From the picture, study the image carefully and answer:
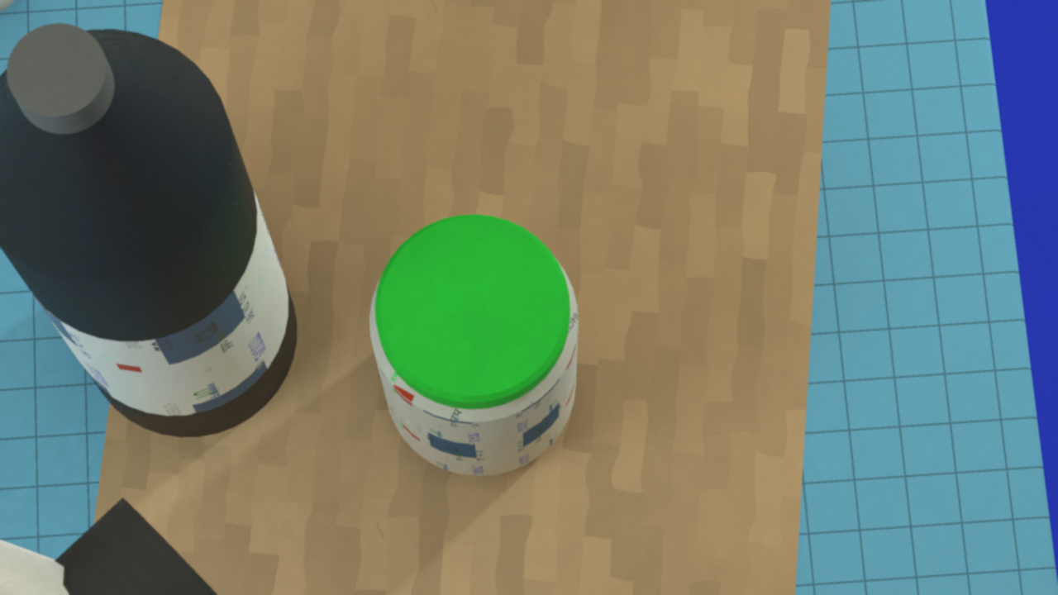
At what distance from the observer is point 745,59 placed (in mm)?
1125

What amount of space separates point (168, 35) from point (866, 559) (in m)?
0.369

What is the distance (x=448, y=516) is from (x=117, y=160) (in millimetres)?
296

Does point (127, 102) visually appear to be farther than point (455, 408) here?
No

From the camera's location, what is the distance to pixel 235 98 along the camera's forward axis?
1122mm

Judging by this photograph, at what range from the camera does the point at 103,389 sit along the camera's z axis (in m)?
1.046

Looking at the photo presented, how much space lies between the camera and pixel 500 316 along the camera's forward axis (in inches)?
38.08

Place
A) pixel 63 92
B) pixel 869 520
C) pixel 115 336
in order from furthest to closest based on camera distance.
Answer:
1. pixel 869 520
2. pixel 115 336
3. pixel 63 92

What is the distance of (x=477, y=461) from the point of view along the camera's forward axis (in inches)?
41.11

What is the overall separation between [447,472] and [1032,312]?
980 millimetres

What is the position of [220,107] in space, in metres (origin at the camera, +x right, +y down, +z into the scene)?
(-0.102, -0.063, 0.872)

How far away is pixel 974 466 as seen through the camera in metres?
1.077

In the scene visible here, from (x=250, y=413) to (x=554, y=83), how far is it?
0.191 metres

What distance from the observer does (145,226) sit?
0.847 meters

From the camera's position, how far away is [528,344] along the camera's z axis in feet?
3.164

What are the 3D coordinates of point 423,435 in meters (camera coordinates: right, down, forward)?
(-0.041, 0.053, 1.025)

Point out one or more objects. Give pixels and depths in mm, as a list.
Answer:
- jar (476,344): 964 mm

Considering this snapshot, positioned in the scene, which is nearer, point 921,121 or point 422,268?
point 422,268
